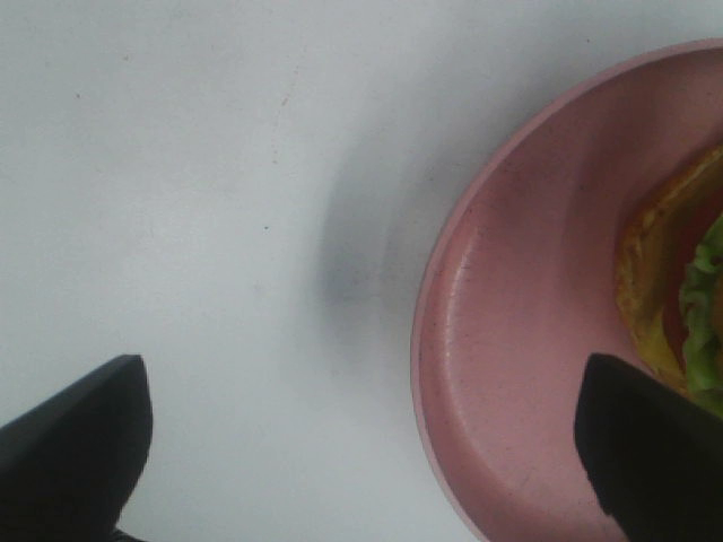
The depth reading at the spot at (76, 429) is 89 mm.
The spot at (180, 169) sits 212 mm from the camera.
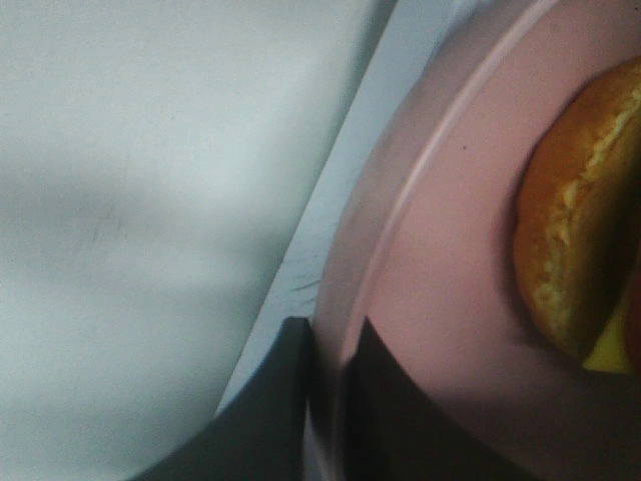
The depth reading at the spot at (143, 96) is 150 mm.
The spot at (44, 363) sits 157 mm from the camera.
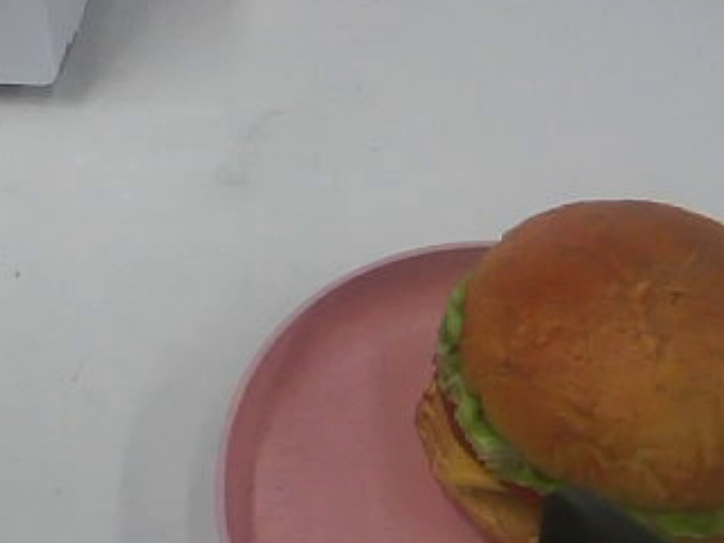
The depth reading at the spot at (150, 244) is 472 mm.
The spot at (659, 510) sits 333 mm from the camera.
